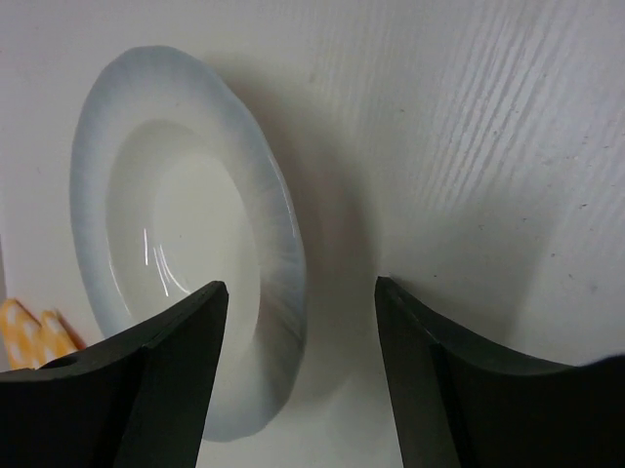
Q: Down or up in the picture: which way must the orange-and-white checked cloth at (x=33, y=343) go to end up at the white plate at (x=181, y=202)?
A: Up.
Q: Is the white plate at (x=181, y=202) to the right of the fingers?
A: No.
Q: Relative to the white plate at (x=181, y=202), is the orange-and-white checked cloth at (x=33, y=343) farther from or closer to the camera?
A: Farther.
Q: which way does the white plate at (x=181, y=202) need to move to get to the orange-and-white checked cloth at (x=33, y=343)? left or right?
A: Left.
